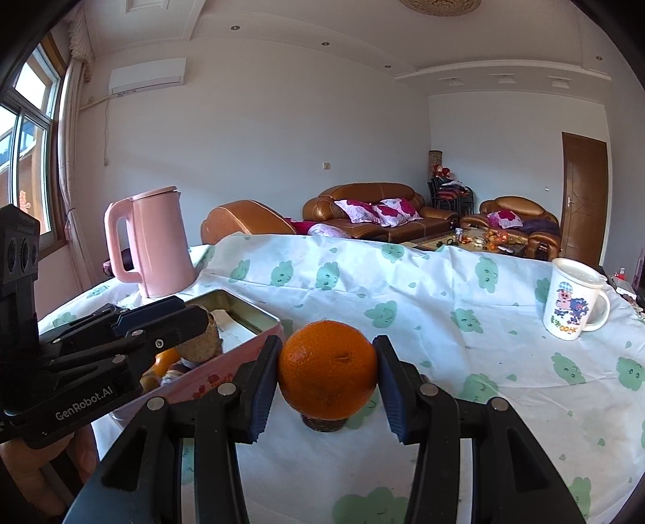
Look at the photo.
Which one is less deep in the scene, the spot at (358, 135) or the desk at (504, 383)? Answer in JSON.
Answer:
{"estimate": "desk at (504, 383)"}
In this picture, how far from the camera is the spot at (198, 354)? I need it in meters. Answer in JSON.
Answer:
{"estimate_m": 0.15}
Compared to the spot at (240, 156), how much farther from the lens is the spot at (379, 145)? I need it in meters. Answer in JSON.
Answer:
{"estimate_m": 1.03}
Can you tell me whether the spot at (390, 193) or the spot at (234, 427) is closer to the camera? Answer in JSON.
Answer:
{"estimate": "spot at (234, 427)"}
How far is the spot at (318, 173) away from the desk at (504, 383)? I need it in meters. Answer in JSON.
Answer:
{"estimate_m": 3.01}
What's the distance between the spot at (379, 145) and the spot at (234, 427)? I need it in meters. Answer in JSON.
Answer:
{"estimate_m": 3.89}
